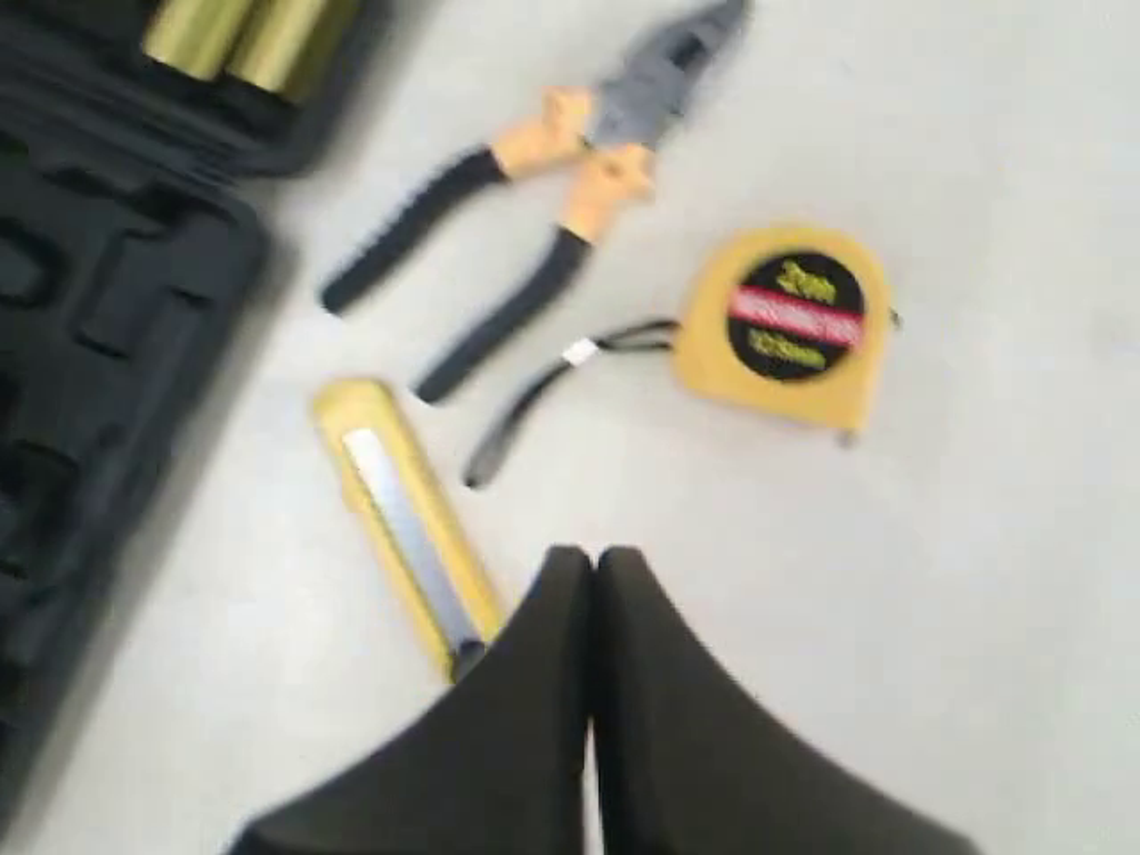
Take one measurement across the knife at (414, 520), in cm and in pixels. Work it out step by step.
True size: about 2.5 cm
Endpoints: (373, 542), (447, 504)
Size in pixels = sqrt((447 - 373)^2 + (542 - 504)^2) = 83 px
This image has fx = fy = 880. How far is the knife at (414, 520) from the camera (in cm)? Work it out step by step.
Distance from the camera = focal length * true size / size in pixels = 880 * 2.5 / 83 = 26.5 cm
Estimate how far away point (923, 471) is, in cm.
27.6
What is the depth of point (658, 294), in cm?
27.4
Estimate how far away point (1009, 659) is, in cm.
27.7
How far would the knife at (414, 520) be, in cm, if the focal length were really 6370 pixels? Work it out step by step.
Distance from the camera = focal length * true size / size in pixels = 6370 * 2.5 / 83 = 191.9 cm
